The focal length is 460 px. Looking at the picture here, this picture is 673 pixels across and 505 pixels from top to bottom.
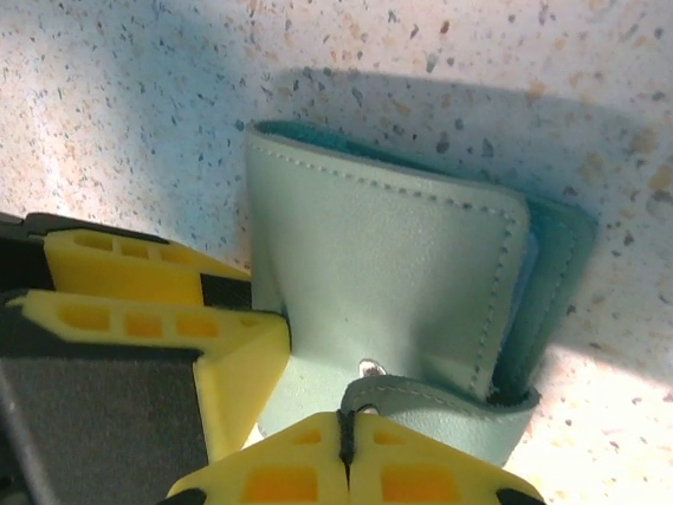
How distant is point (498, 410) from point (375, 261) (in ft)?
0.135

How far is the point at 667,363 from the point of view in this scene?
88mm

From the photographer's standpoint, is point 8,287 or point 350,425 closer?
point 350,425

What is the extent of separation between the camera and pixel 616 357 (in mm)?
93

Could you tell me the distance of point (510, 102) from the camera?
8.8cm

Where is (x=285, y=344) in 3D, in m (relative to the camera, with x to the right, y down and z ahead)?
(-0.014, 0.025, 0.126)

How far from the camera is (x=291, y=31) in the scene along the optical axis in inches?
4.42

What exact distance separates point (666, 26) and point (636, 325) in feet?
0.174

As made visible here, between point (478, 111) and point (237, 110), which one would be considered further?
point (237, 110)

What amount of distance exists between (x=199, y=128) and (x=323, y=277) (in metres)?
0.070

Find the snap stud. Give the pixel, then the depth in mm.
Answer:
(368, 366), 111 mm

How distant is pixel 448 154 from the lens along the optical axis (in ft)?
0.327

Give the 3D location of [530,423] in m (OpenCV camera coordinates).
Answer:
(0.048, 0.042, 0.112)

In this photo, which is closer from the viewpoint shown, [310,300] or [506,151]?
[506,151]

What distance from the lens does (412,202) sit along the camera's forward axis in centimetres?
8.9

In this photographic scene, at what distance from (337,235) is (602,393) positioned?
0.067 meters

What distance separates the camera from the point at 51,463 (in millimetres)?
86

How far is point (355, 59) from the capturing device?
10.5cm
